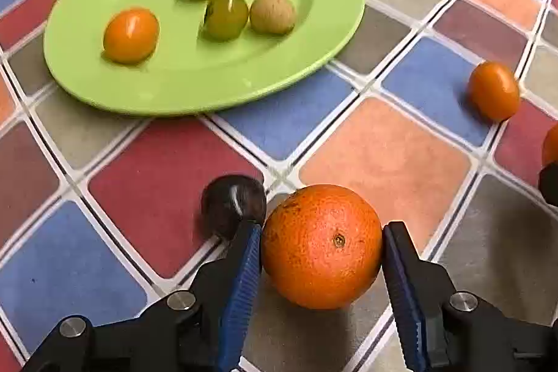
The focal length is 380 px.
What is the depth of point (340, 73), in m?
0.22
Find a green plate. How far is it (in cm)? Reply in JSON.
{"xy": [191, 71], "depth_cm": 19.7}
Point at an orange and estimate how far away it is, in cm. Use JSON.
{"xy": [320, 240], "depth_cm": 10.8}
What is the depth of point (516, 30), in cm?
26.9
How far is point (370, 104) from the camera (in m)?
0.20
